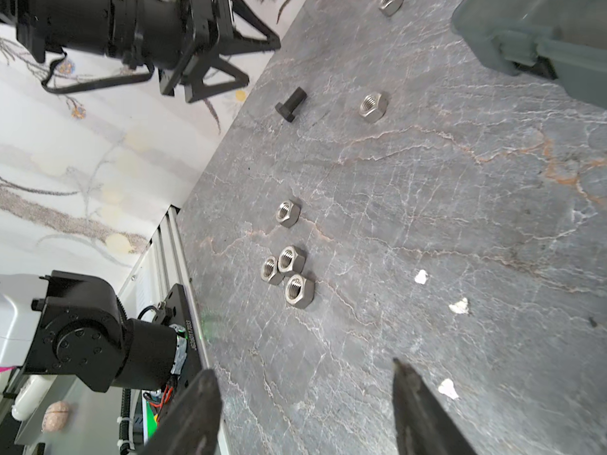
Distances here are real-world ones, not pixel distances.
- direct distance the spot at 19,129–the spot at 418,287: 60cm.
- the spot at 236,276 or the spot at 390,450 nearer camera: The spot at 390,450.
- farther object (the spot at 19,129 | the spot at 418,287): The spot at 19,129.
- camera depth of the spot at 34,366: 30cm.
- less depth (the spot at 174,318 vs the spot at 312,186): The spot at 312,186.
- true distance the spot at 236,276 to the spot at 390,450: 23cm.
